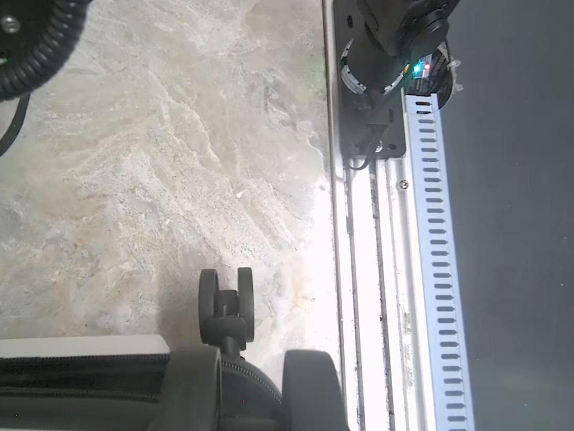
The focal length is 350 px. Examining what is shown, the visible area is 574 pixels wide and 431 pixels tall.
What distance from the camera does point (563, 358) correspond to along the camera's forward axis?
394 millimetres

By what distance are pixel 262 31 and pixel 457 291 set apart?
1.140 feet

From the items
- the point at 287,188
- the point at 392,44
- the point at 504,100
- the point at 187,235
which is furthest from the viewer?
the point at 504,100

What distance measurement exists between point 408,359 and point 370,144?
0.21 metres

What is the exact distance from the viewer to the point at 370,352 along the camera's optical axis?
0.36 m

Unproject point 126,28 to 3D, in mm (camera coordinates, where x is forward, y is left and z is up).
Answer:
(386, 182, 197)

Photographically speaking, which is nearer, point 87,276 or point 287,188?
point 87,276

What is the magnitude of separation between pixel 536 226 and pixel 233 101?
0.36 m

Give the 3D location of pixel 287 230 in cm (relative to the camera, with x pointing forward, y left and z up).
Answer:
(37.2, 0.2, -1.5)

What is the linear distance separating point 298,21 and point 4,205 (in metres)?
0.37

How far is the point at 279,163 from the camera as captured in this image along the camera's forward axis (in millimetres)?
386

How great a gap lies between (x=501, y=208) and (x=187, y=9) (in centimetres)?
41.5

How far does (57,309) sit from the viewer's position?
0.31 meters

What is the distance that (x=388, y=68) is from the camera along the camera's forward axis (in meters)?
0.35

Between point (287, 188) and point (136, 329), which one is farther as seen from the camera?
point (287, 188)

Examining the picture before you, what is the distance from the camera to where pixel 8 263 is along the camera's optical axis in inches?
12.21

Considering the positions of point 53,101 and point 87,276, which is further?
point 53,101

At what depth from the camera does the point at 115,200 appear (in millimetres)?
343

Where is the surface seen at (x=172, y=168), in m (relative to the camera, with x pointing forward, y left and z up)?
(0.361, 0.122, 0.045)

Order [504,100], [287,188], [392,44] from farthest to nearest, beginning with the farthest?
1. [504,100]
2. [287,188]
3. [392,44]

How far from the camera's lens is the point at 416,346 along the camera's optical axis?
36.9 centimetres

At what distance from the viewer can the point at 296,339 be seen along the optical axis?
1.148 feet

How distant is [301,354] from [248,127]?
33.1cm
